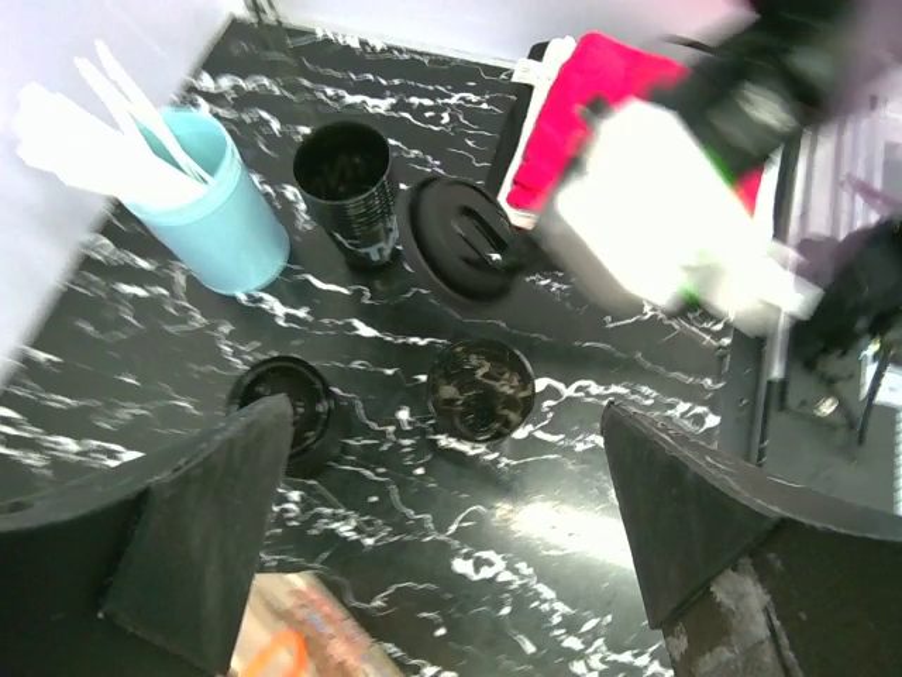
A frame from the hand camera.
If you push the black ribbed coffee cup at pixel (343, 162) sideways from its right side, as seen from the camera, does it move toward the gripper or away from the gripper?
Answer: Away from the gripper.
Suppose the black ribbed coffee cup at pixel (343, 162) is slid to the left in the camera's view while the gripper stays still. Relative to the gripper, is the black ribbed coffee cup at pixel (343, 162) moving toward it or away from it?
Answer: Away from it.
